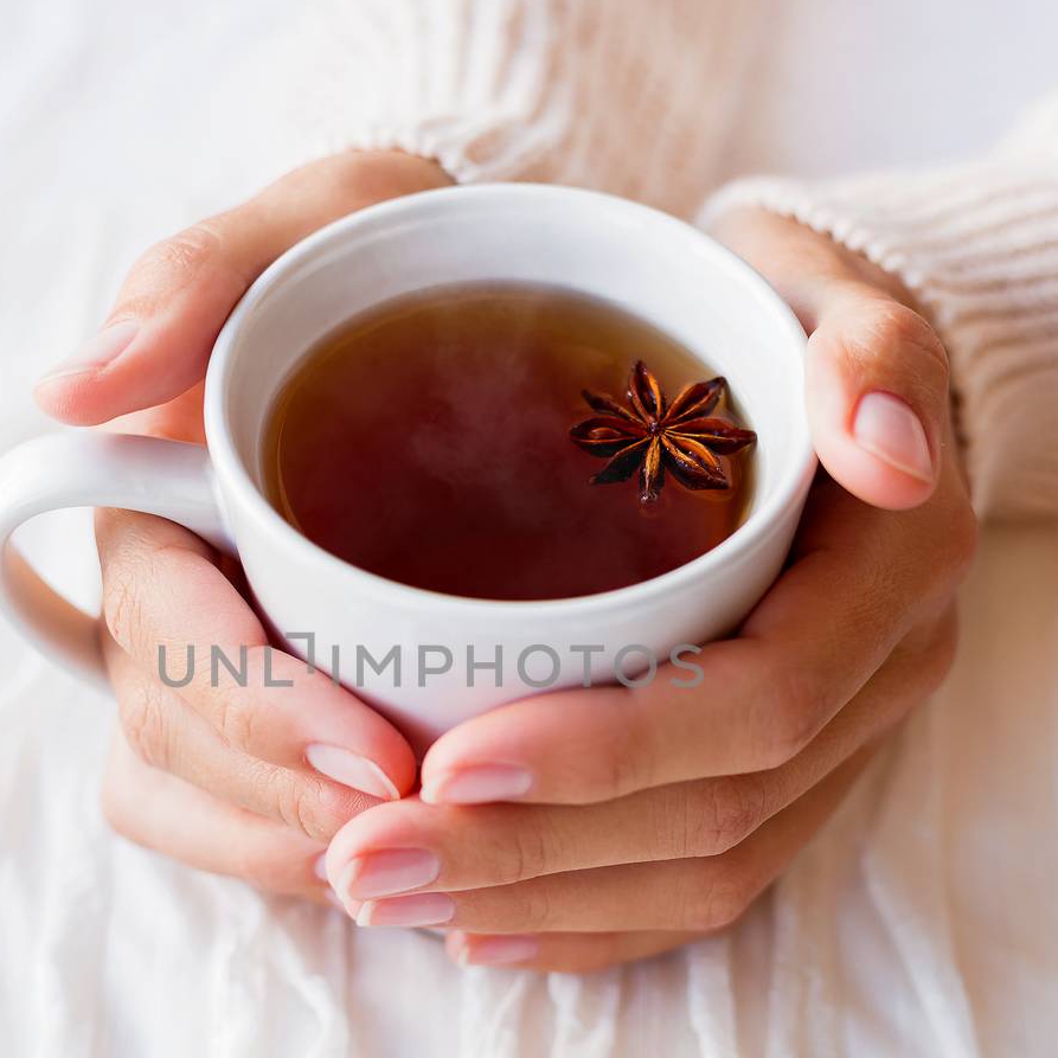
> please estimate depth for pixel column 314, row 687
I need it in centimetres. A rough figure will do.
About 32 centimetres.
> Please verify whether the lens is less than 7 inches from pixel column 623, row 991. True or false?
False.
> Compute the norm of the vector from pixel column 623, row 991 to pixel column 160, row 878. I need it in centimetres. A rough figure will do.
About 8 centimetres.
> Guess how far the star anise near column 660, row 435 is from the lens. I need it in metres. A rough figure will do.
About 0.35 metres.
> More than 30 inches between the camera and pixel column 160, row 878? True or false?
False.
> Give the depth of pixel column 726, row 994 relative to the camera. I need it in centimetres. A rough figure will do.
About 38 centimetres.
